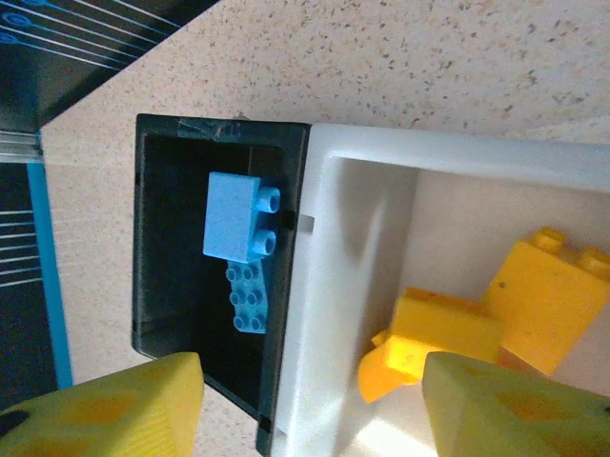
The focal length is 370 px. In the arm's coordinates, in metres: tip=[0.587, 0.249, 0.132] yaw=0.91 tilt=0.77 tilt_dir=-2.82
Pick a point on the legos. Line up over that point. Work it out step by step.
Legos: at (233, 217)
Where the gripper would land: (413, 314)
Offset right in the picture ≈ -0.049 m
Offset up in the picture ≈ 0.038 m
Picture right, in the arm's axes = (cos(yaw), sin(yaw)) = (cos(0.91), sin(0.91)) = (0.614, 0.790)
Picture up, in the arm's axes = (-sin(yaw), cos(yaw)) = (-0.790, 0.614)
Move = offset right × picture right + offset up × picture up = -0.049 × (0.614, 0.790) + 0.038 × (-0.790, 0.614) = (-0.060, -0.015) m
Goal = tip + move = (0.587, 0.249) + (-0.060, -0.015) = (0.527, 0.234) m
Distance to move = √((-0.060)² + (-0.015)²) = 0.062 m
Lined up already (within 0.02 m)? 0.062 ≥ 0.02, so no
